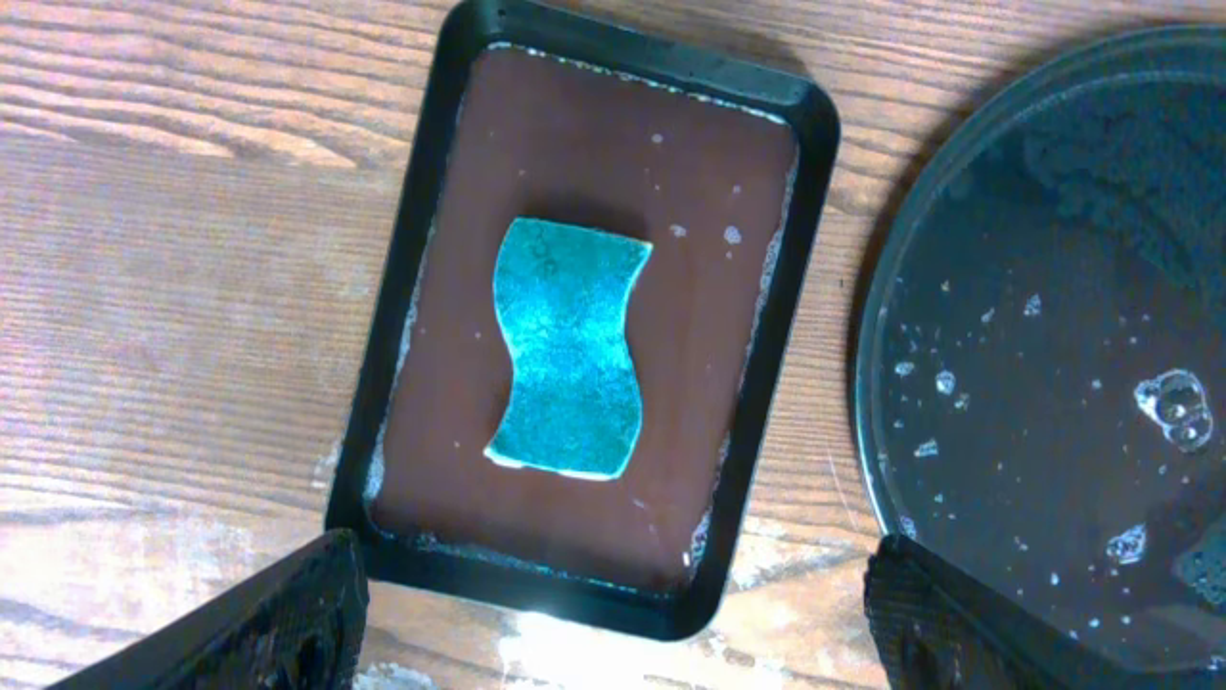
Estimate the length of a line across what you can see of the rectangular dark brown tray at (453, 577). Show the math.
Real span ≈ 19.3 cm
Edges: (386, 273), (778, 371)
Apparent span = √((778 − 386)² + (371 − 273)²) = 404 px
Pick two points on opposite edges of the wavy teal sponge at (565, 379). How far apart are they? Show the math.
Real span ≈ 11.5 cm
Edges: (560, 472), (574, 227)
Apparent span = √((574 − 560)² + (472 − 227)²) = 245 px
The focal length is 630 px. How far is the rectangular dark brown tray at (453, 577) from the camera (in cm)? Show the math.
Distance = focal length × real span / apparent span = 630 × 19.3 / 404 = 30.1 cm
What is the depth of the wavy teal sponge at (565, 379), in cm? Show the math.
Distance = focal length × real span / apparent span = 630 × 11.5 / 245 = 29.6 cm
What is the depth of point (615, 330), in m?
0.30
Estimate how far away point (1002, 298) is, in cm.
32.9
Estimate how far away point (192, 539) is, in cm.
31.6
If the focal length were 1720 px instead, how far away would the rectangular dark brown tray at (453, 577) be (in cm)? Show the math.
Distance = focal length × real span / apparent span = 1720 × 19.3 / 404 = 82.2 cm
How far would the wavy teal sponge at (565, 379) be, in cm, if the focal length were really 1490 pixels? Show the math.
Distance = focal length × real span / apparent span = 1490 × 11.5 / 245 = 69.9 cm
